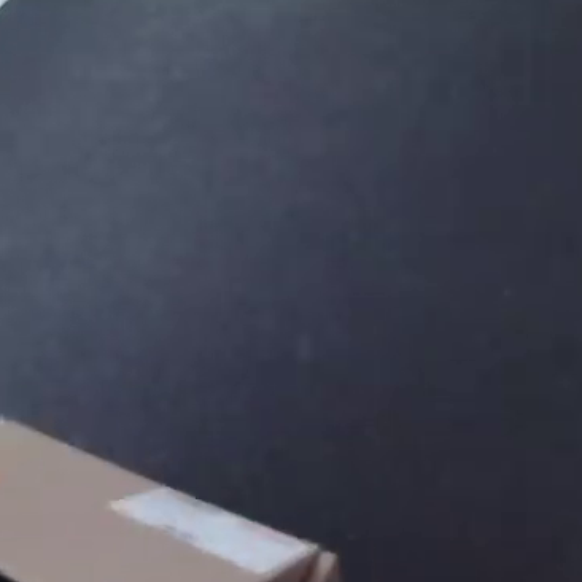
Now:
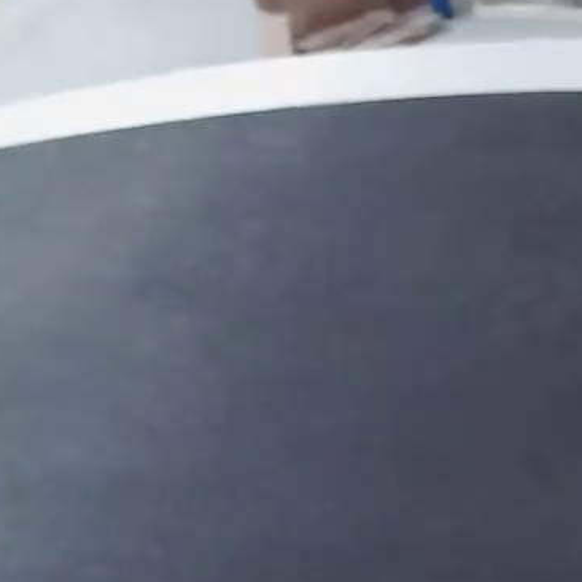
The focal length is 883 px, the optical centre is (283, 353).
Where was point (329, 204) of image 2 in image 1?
out of view
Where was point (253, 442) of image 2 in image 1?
[466, 203]
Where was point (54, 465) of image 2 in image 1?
[251, 188]
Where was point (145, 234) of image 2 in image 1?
out of view
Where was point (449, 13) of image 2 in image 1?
out of view
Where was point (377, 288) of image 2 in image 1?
out of view
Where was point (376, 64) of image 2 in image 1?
out of view
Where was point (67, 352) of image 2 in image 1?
[272, 76]
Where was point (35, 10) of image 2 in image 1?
out of view
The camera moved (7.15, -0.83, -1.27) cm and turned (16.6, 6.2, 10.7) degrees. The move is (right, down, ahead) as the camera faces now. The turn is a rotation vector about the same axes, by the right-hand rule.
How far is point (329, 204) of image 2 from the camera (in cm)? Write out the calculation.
In image 1: out of view, so can't triangulate
Estimated depth ~ 76.7 cm
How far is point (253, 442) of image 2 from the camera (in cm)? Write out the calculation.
In image 1: (466, 203)
Lens distortion: too large to triangulate
Estimated depth ~ 57.0 cm
